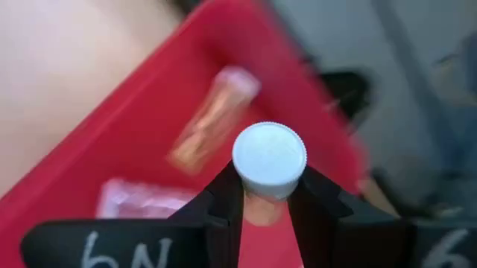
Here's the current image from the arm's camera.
### Check whether the width of the white cap near (269, 151) is under 0.4 inches. Write 1 for yes and 0 for no.
0

